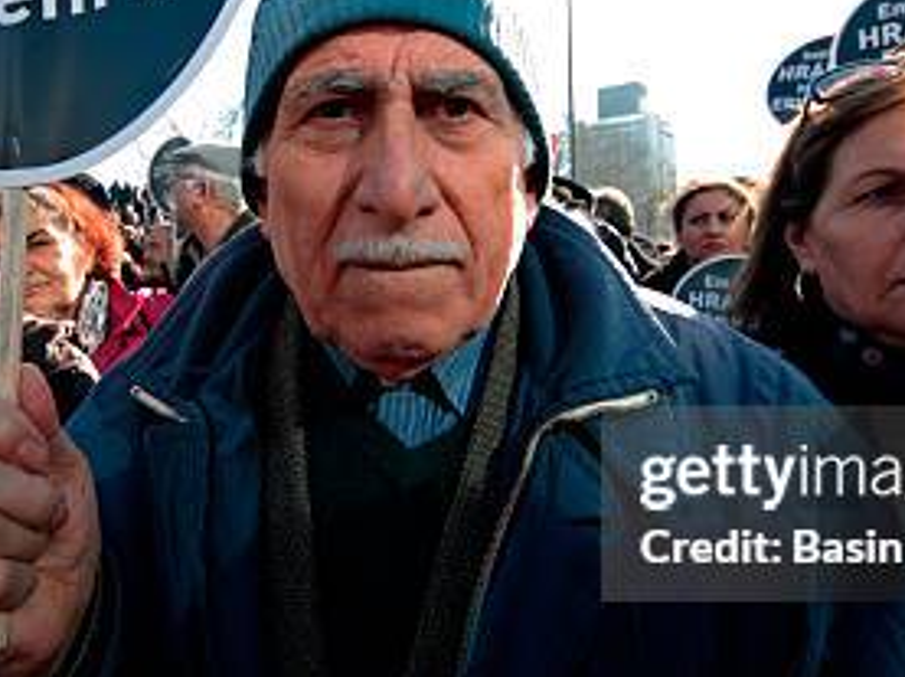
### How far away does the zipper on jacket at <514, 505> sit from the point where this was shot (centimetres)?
78.7 centimetres

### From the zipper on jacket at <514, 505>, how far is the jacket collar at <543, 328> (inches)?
5.9 inches

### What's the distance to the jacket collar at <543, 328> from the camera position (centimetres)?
88.7 centimetres

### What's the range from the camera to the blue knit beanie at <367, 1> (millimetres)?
855 millimetres

